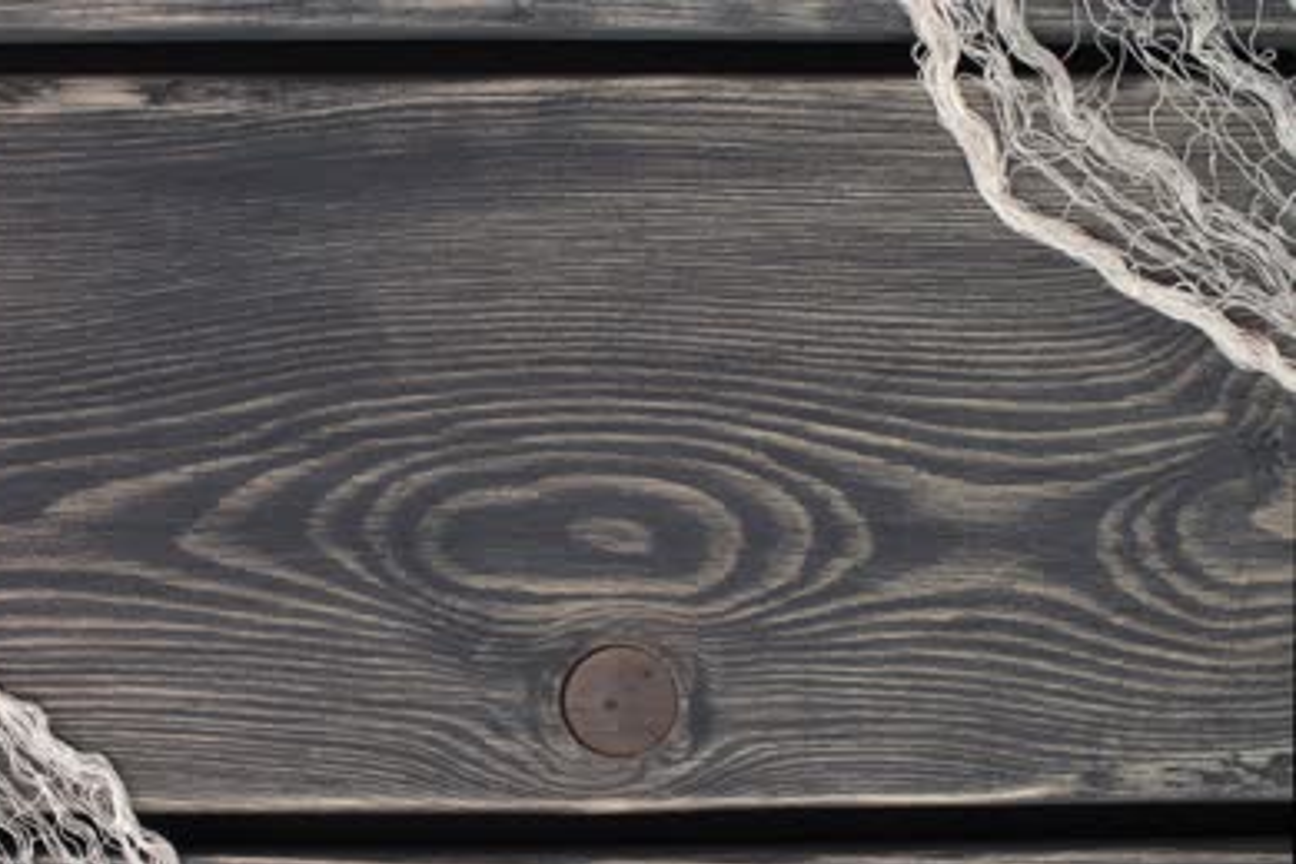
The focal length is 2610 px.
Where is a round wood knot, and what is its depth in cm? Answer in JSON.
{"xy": [619, 699], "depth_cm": 55.9}
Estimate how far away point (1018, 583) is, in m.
0.56
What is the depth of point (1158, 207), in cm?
55.3
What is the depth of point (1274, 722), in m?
0.56
